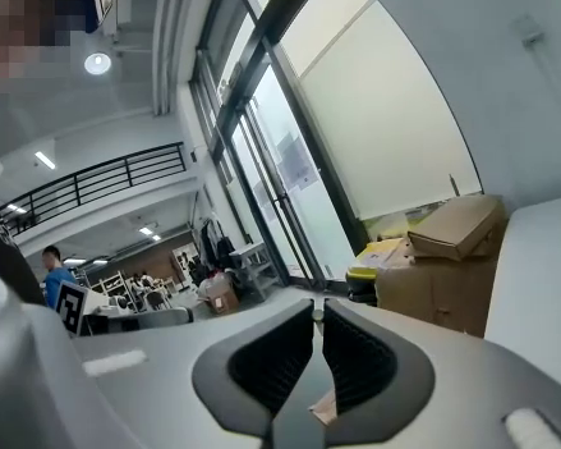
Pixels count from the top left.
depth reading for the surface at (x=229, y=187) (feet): 11.3
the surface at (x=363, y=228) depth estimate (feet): 4.6
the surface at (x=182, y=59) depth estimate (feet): 9.5
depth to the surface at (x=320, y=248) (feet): 6.6
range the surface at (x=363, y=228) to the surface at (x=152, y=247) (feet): 18.8
